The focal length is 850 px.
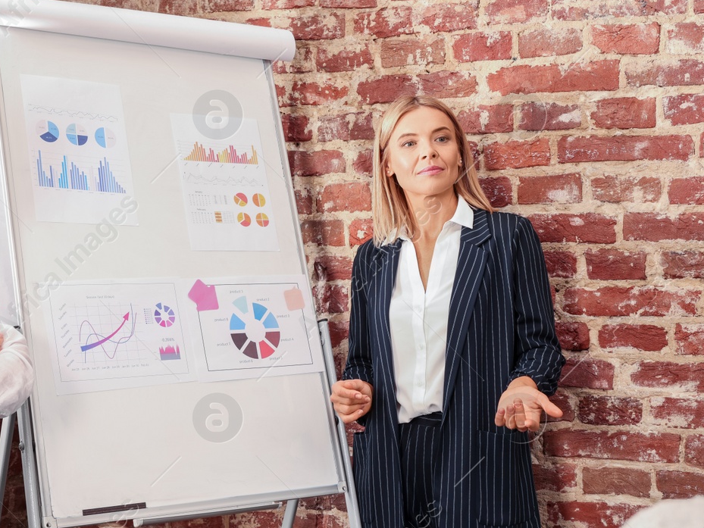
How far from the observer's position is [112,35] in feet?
6.49

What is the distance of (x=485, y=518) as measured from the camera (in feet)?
5.90

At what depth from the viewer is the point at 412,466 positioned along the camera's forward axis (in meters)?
1.89

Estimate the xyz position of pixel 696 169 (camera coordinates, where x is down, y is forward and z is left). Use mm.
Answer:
(-224, 1996, -816)

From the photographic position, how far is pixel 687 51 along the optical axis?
2.00 meters

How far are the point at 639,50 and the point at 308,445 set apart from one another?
48.3 inches

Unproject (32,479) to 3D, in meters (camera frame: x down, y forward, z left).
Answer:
(0.42, 1.68, 0.63)

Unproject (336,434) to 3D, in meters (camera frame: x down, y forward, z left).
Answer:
(0.40, 2.00, 0.04)

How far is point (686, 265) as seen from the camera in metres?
2.01

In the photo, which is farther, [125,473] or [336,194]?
[336,194]

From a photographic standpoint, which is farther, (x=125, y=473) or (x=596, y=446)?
(x=596, y=446)

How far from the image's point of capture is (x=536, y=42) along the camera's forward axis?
83.0 inches

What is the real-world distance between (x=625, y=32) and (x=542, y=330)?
2.50ft

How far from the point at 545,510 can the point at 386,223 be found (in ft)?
2.70

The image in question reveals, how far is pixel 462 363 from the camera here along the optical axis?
185 cm

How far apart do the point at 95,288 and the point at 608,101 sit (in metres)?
1.27

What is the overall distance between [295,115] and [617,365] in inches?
42.3

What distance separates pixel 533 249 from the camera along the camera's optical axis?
1927mm

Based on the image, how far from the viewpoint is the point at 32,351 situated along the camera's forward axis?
1.72 metres

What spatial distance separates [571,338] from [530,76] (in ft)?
2.18
